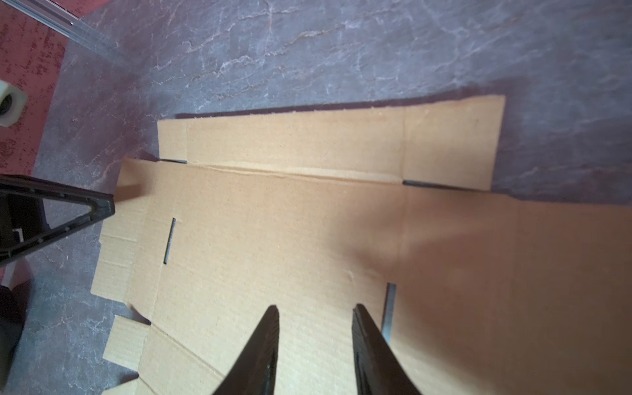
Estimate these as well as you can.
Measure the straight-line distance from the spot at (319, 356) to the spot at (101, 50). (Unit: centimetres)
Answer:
52.0
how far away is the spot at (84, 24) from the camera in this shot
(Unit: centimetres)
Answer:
42.3
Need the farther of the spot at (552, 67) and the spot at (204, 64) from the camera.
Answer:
spot at (204, 64)
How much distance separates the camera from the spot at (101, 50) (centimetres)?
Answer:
36.3
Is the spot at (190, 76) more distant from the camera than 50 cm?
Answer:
no
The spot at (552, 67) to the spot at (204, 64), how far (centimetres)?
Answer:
26.2
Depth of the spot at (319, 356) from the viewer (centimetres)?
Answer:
12.8
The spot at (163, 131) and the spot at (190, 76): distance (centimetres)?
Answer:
6.2
